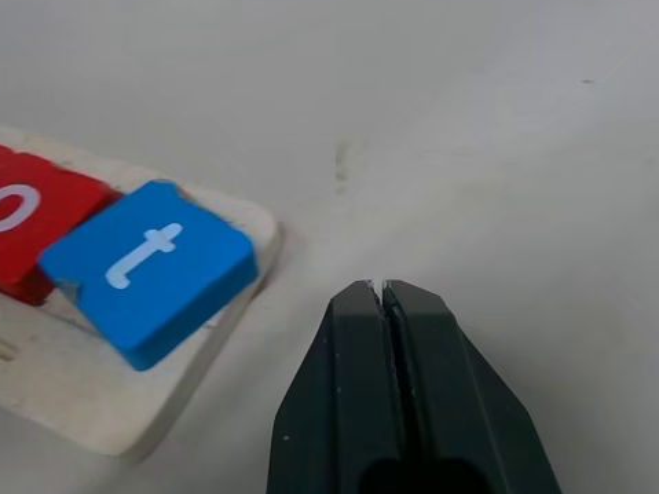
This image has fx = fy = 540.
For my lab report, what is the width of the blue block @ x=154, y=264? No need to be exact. Approximately 3 centimeters.
